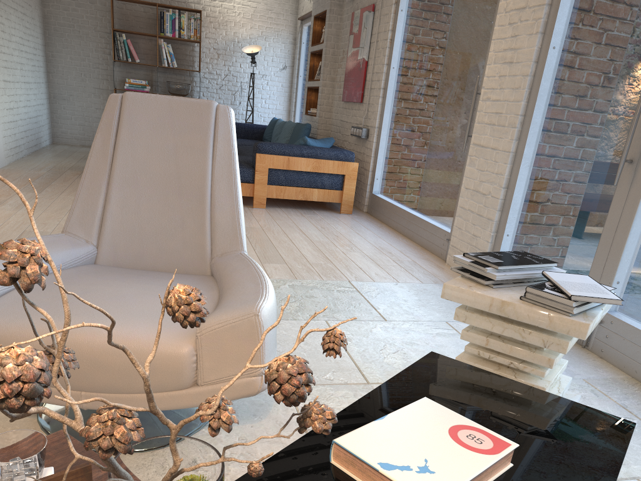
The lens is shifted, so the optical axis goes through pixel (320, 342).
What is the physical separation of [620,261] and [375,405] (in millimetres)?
1953

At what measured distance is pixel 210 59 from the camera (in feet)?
29.7

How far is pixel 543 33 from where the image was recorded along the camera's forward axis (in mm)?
3224

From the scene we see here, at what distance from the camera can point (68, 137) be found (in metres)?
9.02

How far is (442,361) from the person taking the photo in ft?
5.54

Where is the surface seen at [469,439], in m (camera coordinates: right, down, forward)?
(0.32, 0.21, 1.18)

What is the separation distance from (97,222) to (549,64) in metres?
2.77

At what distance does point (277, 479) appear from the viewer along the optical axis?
107 centimetres

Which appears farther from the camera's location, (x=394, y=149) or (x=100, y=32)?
(x=100, y=32)

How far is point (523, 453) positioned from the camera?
1256mm

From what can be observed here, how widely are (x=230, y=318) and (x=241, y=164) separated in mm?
4468

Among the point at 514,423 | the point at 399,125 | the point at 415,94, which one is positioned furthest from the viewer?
the point at 399,125

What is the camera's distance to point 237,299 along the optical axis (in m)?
1.53

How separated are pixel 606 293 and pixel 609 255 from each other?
116cm

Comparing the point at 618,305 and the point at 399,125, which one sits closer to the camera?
the point at 618,305

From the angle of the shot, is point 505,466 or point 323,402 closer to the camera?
point 505,466

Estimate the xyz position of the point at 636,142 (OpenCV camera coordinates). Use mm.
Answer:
(1501, -949, 2593)

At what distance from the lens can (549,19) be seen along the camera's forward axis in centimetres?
318

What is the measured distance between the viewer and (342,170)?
564cm

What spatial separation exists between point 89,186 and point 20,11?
22.6ft

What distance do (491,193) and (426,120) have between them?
1491mm

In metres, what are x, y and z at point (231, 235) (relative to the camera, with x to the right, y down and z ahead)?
(-0.32, -0.38, 1.96)

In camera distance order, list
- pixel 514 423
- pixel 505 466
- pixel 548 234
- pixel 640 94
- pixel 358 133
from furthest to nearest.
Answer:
pixel 358 133, pixel 548 234, pixel 640 94, pixel 514 423, pixel 505 466
